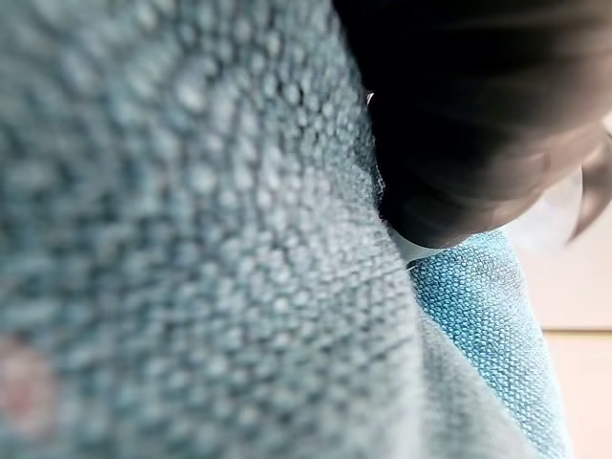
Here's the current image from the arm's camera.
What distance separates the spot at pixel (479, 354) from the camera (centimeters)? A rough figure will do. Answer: About 9 cm
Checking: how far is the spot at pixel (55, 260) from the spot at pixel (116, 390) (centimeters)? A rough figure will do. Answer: About 4 cm
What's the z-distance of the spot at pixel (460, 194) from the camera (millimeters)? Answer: About 75 mm
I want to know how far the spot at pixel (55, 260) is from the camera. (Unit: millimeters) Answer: About 59 mm
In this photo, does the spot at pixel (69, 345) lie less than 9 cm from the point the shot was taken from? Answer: Yes
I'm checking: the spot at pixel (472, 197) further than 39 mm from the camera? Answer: Yes
